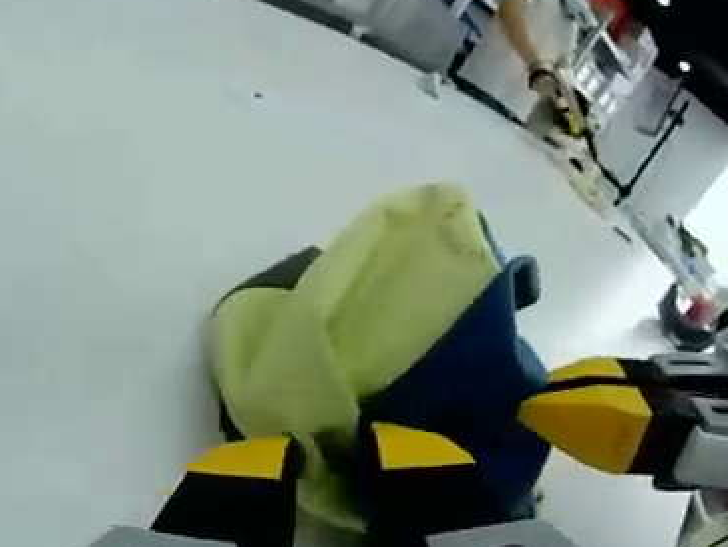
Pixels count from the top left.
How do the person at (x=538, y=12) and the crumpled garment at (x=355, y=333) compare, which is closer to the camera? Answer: crumpled garment
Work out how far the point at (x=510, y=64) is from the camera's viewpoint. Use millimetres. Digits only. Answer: 1425
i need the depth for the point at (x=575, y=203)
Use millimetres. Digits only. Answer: 1034
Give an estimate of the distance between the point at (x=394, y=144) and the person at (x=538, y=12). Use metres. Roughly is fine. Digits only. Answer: 1.32
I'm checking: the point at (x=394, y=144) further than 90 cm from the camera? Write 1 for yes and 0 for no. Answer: 0
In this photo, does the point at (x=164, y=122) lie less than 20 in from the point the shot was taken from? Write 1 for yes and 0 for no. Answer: 1
